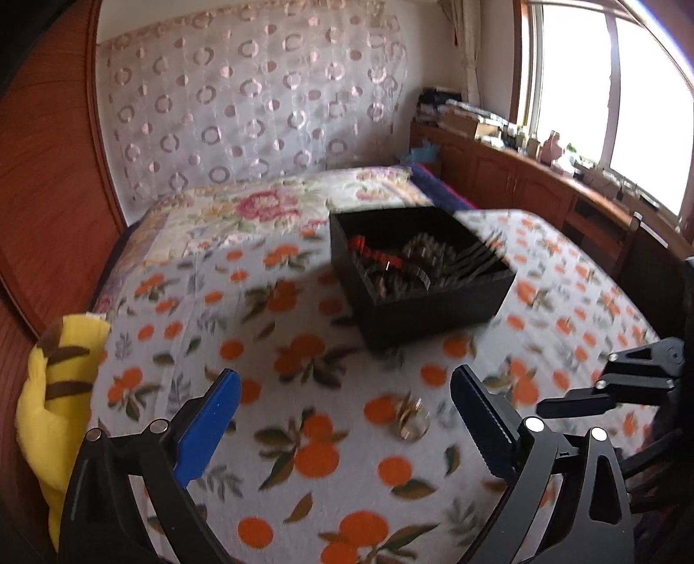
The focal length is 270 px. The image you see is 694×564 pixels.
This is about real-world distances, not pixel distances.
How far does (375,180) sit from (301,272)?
1110 mm

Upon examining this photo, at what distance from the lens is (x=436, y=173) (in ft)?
5.767

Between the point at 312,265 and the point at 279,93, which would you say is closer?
the point at 312,265

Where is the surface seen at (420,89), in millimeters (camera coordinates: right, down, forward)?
(621, -1721, 1678)

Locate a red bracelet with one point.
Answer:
(372, 256)

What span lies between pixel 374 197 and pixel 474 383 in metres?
1.078

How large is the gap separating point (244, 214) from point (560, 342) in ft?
3.486

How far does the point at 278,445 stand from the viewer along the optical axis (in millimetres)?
146

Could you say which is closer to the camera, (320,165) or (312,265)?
(312,265)

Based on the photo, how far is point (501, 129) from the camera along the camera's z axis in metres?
1.358

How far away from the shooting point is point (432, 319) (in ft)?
0.625

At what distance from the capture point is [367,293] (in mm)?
173

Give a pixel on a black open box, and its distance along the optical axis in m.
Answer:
(438, 305), 0.180 m

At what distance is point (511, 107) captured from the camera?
1.304 m

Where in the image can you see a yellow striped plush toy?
(48, 391)

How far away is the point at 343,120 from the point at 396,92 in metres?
0.515

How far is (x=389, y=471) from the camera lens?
134 millimetres

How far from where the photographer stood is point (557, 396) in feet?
0.522

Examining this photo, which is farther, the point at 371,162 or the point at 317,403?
the point at 371,162

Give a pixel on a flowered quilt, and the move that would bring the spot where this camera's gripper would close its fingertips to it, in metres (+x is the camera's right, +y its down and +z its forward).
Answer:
[260, 203], offset (-0.360, -0.420, 0.905)

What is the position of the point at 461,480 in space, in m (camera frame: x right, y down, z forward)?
(0.072, 0.115, 0.126)
